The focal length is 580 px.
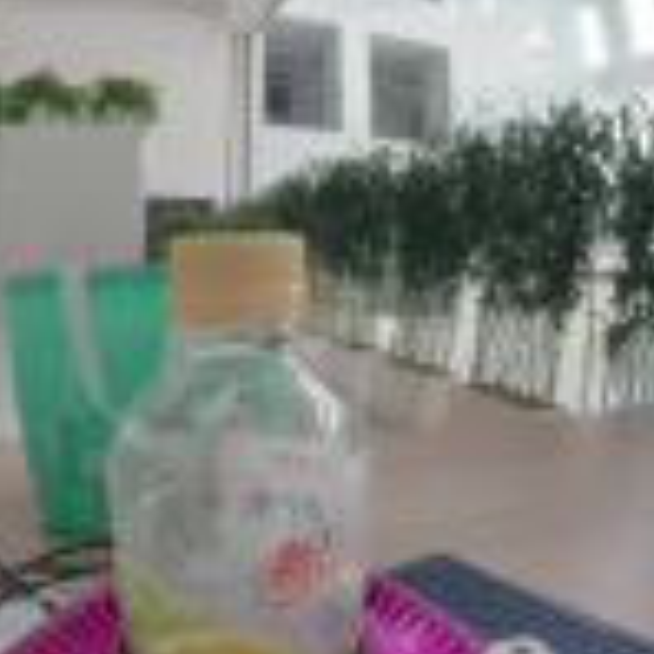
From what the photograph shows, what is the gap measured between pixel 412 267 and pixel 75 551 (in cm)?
348.9

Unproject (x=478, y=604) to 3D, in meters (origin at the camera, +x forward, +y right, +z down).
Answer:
(0.341, 0.106, 0.179)

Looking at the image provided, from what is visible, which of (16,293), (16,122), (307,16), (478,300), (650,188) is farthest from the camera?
(307,16)

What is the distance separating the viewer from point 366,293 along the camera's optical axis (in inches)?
171.80

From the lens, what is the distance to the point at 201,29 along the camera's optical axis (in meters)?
8.214

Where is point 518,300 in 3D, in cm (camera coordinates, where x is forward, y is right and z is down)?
(289.9, 100.4, -14.1)

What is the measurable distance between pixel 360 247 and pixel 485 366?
1.527 m

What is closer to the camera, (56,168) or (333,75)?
(56,168)

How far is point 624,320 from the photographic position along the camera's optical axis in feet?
7.753

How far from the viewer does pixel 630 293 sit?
2.318 metres

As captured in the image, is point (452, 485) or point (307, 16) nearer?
point (452, 485)

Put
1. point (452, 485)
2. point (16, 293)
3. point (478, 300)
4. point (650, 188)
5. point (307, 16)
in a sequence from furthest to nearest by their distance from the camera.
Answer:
point (307, 16) → point (478, 300) → point (650, 188) → point (452, 485) → point (16, 293)

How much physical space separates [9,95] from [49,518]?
2872 mm

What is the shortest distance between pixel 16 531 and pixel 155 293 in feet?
0.770

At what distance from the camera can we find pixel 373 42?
830.5 cm

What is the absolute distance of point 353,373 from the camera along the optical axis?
4.084 m

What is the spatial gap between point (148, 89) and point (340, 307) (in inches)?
97.07

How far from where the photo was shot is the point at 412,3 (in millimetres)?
7578

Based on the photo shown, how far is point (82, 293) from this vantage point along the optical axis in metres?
0.420

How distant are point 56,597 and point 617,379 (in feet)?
8.603

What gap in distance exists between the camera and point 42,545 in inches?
15.61

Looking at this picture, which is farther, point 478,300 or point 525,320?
point 478,300

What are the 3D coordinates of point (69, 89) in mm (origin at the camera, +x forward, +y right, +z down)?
(2652, -1313, -1281)
